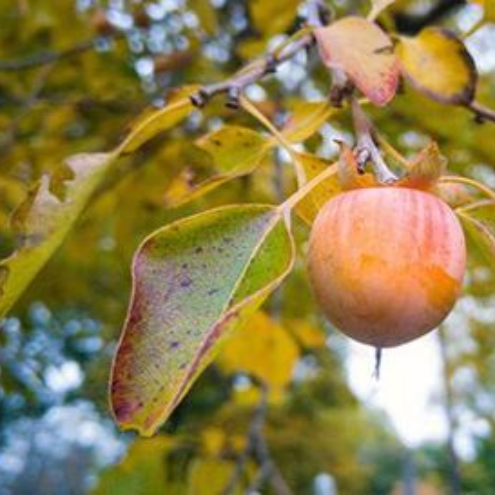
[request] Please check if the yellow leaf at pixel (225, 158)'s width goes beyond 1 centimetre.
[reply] Yes
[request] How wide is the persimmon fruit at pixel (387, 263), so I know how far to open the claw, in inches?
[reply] 1.9 inches
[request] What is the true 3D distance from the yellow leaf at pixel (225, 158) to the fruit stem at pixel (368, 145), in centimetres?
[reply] 7.7 centimetres
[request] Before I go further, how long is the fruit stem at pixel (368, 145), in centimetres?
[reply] 3.1 centimetres
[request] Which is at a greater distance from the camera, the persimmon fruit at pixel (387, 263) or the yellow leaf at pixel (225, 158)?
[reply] The yellow leaf
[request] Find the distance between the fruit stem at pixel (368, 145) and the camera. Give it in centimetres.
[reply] 40.4 centimetres
